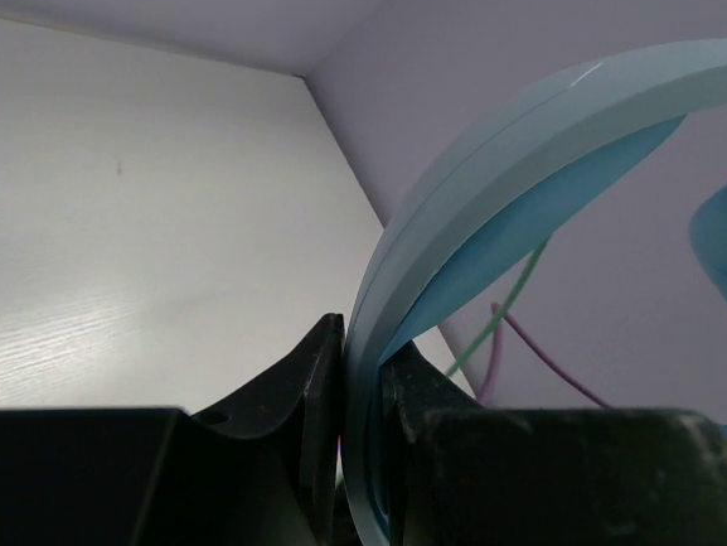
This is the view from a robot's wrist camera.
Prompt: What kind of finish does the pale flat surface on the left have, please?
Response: Smooth and slightly shiny

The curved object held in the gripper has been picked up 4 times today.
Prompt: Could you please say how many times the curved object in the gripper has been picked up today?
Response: 4 times

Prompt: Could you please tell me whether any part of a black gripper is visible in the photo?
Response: Yes, black gripper fingers are visible along the bottom.

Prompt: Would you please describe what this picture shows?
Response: A black gripper holds a curved, light blue band close to the camera, with a pale, shiny surface and thin green and purple strands behind it.

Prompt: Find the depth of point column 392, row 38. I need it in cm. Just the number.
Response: 84.5

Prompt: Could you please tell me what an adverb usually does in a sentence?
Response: An adverb usually modifies a verb, an adjective or another adverb.

